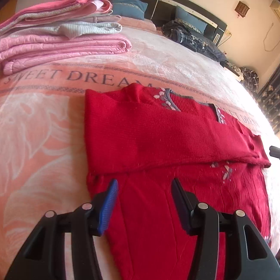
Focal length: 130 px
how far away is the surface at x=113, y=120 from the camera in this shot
Approx. 19.5 cm.
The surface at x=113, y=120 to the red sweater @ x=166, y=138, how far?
Approx. 8.7 cm.
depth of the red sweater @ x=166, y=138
Approx. 20.5 cm.
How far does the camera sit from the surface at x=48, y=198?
Approx. 11.6 cm.
